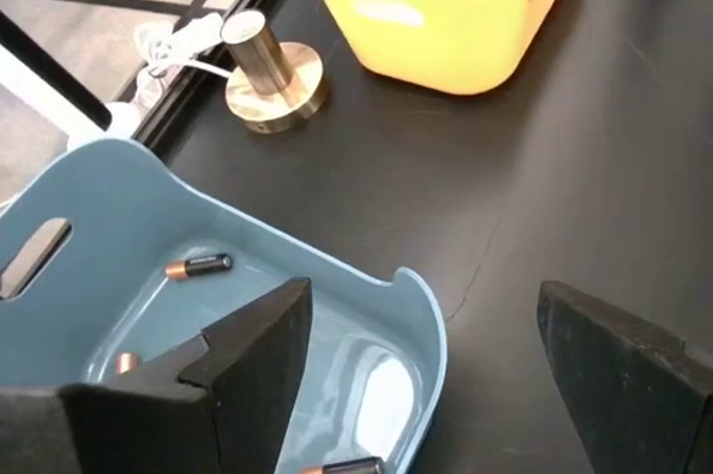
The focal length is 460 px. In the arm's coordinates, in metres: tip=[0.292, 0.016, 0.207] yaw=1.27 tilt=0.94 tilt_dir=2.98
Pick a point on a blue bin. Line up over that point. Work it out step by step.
Blue bin: pixel (140, 291)
Going straight down, the gripper lands at: (467, 441)
Error right in the picture ≈ -0.256 m
Error up in the picture ≈ 0.116 m
Picture right, in the arm's axes = (cos(yaw), sin(yaw)) = (cos(1.27), sin(1.27)) = (0.296, 0.955)
Picture up, in the arm's axes = (-sin(yaw), cos(yaw)) = (-0.955, 0.296)
Move = error right × picture right + error up × picture up = -0.256 × (0.296, 0.955) + 0.116 × (-0.955, 0.296) = (-0.187, -0.210) m
Target = tip + move = (0.292, 0.016) + (-0.187, -0.210) = (0.105, -0.194) m
Length of the move = √((-0.187)² + (-0.210)²) = 0.281 m
Lined up already (within 0.02 m)? 0.281 ≥ 0.02, so no
